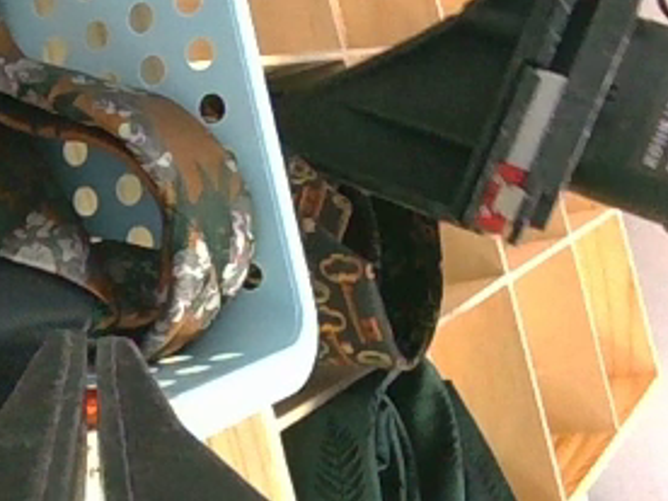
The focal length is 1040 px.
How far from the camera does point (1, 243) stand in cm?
25.4

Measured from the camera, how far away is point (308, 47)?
1.340 feet

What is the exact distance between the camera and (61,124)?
9.94 inches

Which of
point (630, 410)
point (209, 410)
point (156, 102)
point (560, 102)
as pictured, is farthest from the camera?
point (630, 410)

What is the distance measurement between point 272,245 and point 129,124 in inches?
2.09

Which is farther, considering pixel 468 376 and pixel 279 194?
pixel 468 376

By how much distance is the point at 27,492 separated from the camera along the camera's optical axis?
8.5 centimetres

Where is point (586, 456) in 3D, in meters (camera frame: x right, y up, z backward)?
(0.128, -0.108, -0.589)

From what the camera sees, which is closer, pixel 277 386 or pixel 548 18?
pixel 277 386

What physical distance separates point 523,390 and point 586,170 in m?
0.204

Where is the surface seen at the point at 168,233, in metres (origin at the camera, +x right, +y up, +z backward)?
(-0.039, 0.004, -0.243)

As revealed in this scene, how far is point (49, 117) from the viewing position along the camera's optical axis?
254 mm

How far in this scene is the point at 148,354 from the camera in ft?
0.828

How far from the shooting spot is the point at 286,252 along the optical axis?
0.273 meters

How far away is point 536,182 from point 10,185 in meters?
0.154

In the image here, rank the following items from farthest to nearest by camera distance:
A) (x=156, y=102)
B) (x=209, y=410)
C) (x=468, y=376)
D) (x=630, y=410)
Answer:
(x=630, y=410) > (x=468, y=376) > (x=156, y=102) > (x=209, y=410)

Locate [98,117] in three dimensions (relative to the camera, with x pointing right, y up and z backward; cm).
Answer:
(-5.6, 3.2, -24.2)

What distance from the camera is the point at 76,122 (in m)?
0.251

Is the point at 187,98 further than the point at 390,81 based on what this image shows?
No

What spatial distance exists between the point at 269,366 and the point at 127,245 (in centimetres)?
4.8

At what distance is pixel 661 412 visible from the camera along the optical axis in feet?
2.433

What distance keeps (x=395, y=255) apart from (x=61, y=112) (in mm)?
159

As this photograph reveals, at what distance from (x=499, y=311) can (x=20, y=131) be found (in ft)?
0.954
